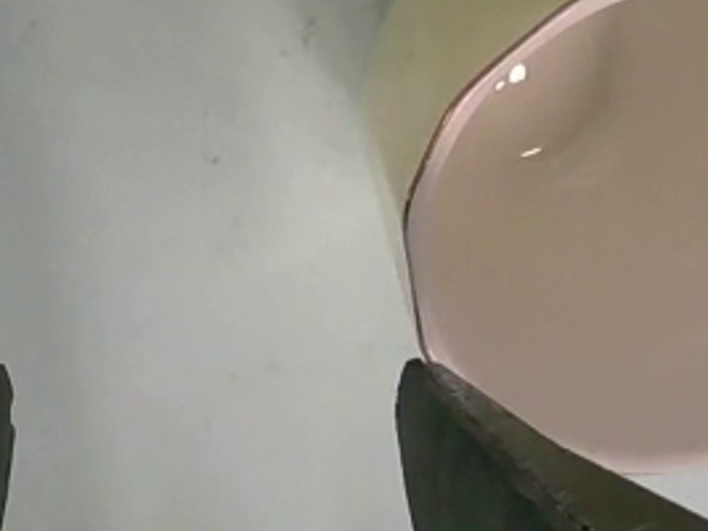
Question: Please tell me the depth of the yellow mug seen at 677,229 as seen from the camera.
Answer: I'd say 21.4 cm.

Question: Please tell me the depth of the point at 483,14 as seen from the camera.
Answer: I'd say 16.8 cm.

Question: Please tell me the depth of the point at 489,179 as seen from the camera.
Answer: I'd say 25.7 cm.

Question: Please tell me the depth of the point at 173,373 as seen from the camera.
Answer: I'd say 28.7 cm.

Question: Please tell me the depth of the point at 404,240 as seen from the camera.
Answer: I'd say 15.5 cm.

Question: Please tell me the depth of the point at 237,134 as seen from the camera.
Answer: I'd say 26.1 cm.

